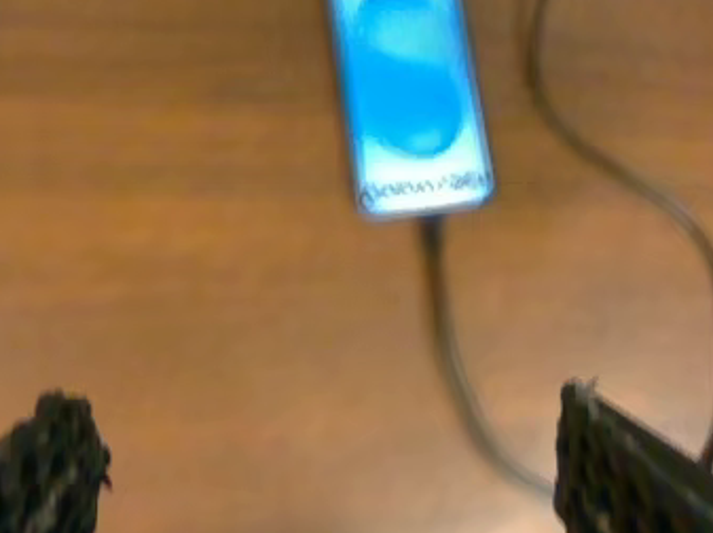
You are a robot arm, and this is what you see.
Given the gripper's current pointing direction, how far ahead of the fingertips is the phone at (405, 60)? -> 30.1 cm
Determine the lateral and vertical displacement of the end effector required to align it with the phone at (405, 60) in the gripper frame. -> 3.9 cm right, 3.1 cm down
